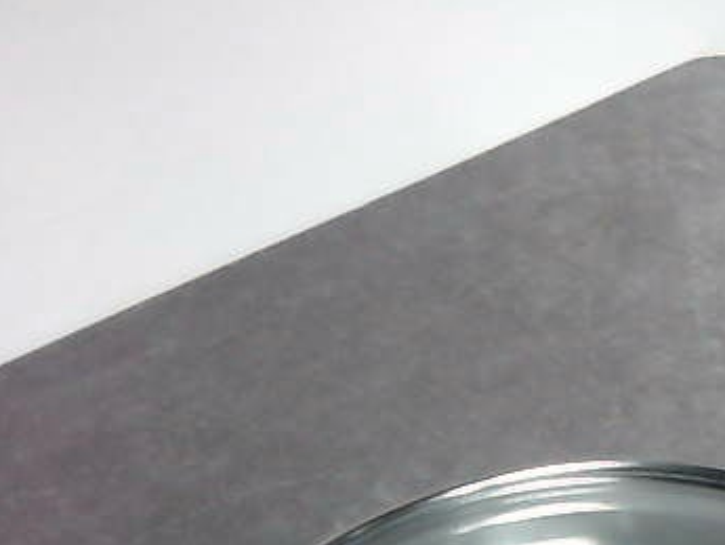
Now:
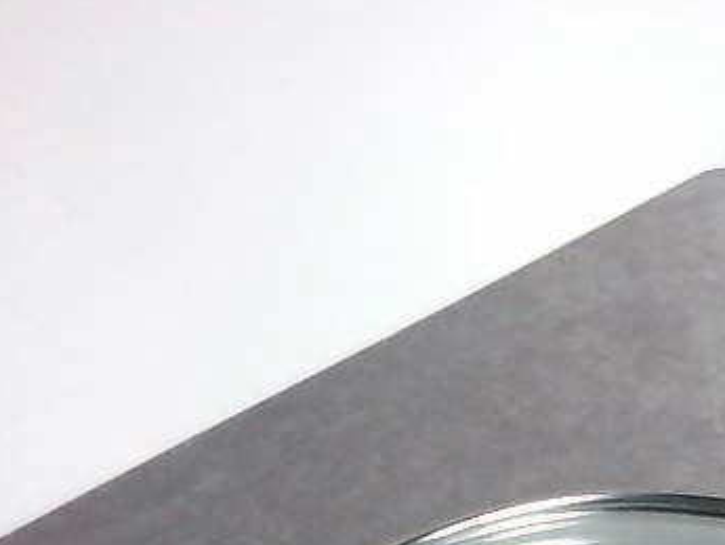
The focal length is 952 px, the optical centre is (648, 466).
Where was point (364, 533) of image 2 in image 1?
[326, 406]
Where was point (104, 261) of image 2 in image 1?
[49, 100]
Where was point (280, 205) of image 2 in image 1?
[241, 53]
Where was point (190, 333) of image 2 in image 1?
[142, 187]
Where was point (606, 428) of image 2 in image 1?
[582, 313]
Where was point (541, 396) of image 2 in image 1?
[515, 278]
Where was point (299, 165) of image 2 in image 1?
[263, 10]
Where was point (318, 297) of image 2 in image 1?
[281, 159]
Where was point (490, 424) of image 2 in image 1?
[461, 303]
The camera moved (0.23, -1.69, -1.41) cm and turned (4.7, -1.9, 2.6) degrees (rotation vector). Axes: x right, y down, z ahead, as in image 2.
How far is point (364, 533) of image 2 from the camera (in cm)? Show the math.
Match in image 1: (326, 406)
Lens distortion: small
Corrected for the turn = (326, 406) rotated by (-4.7, 1.9, -2.6) degrees = (361, 498)
Disparity in y = 498 − 533 = -35 px
Pixels from centre = 498 − 466 = 32 px
Depth = (focal length × move down − pixels from centre × move ahead) / disparity = (952 × (-1.69) − 32 × (-1.41)) / (-35) = (-1608.88 − (-45.12)) / (-35) = -1563.76 / (-35) = 44.7 cm
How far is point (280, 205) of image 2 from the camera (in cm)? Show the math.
Match in image 1: (241, 53)
Lens distortion: small
Corrected for the turn = (241, 53) rotated by (-4.7, 1.9, -2.6) degrees = (274, 165)
Disparity in y = 165 − 205 = -40 px
Pixels from centre = 165 − 466 = -301 px
Depth = (focal length × move down − pixels from centre × move ahead) / disparity = (952 × (-1.69) − (-301) × (-1.41)) / (-40) = (-1608.88 − 424.41) / (-40) = -2033.29 / (-40) = 50.8 cm
